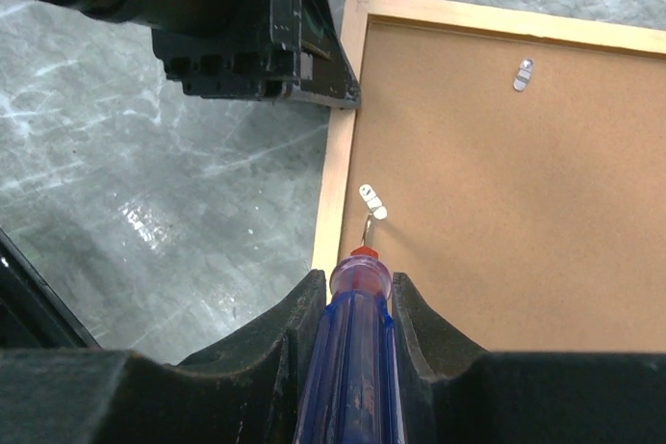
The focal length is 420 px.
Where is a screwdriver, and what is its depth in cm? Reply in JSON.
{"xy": [348, 417], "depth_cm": 8.6}
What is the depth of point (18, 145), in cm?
26.2
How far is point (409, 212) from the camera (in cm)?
25.7
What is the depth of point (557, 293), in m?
0.257
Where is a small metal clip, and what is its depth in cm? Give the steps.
Pixel: (525, 70)
Endpoints: (518, 91), (529, 59)
Span in pixels = sqrt((529 - 518)^2 + (91 - 59)^2) = 34 px
Actual span: about 2.2 cm
Depth = focal length * actual span / span in pixels = 420 * 2.2 / 34 = 27.2 cm
